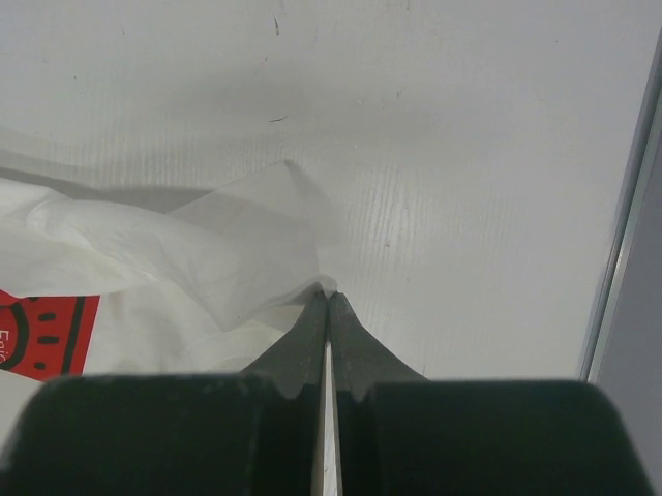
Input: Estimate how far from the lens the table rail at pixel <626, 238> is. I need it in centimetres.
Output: ~33.4 centimetres
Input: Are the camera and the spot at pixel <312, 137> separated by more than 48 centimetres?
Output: no
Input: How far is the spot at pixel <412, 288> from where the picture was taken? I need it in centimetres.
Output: ~33.8 centimetres
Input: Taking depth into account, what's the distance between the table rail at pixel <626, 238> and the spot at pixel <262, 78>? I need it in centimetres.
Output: ~32.4 centimetres
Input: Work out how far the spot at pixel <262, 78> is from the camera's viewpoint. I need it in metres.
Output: ~0.306 metres
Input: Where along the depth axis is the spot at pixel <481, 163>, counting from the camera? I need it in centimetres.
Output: ~31.8 centimetres
